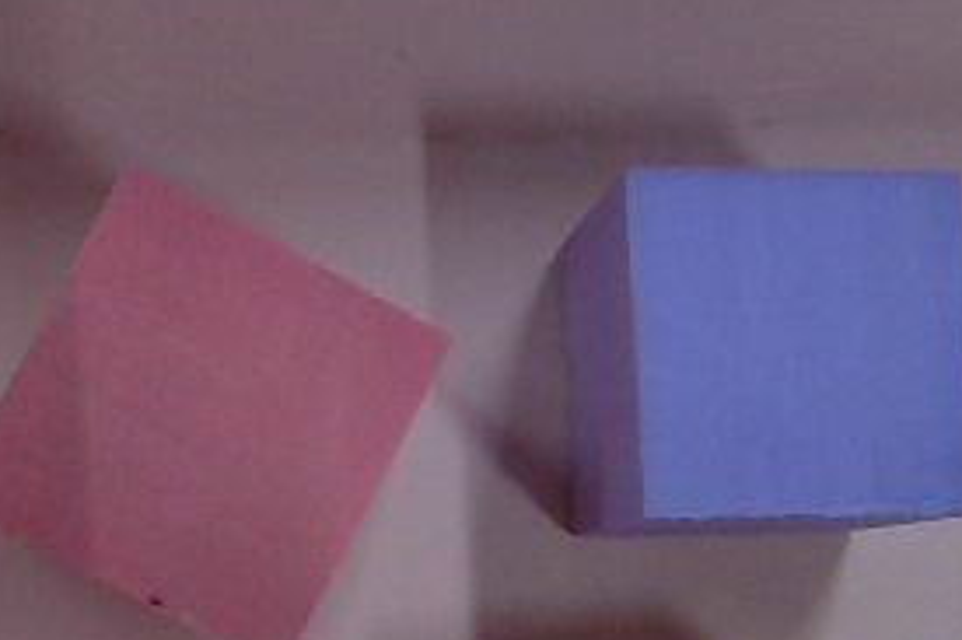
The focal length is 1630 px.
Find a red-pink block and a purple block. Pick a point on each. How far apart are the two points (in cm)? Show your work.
Red-pink block: pixel (201, 424), depth ≈ 27.3 cm
Purple block: pixel (767, 323), depth ≈ 28.4 cm
Offset in the image plane ≈ 9.9 cm
Depth offset = 28.4 - 27.3 = 1.1 cm
Distance = √(offset in the image plane² + depth offset²) = √(9.9² + 1.1²) = 10.0 cm
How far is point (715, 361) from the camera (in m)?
0.283
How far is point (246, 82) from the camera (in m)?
0.335
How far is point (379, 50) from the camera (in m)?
0.339
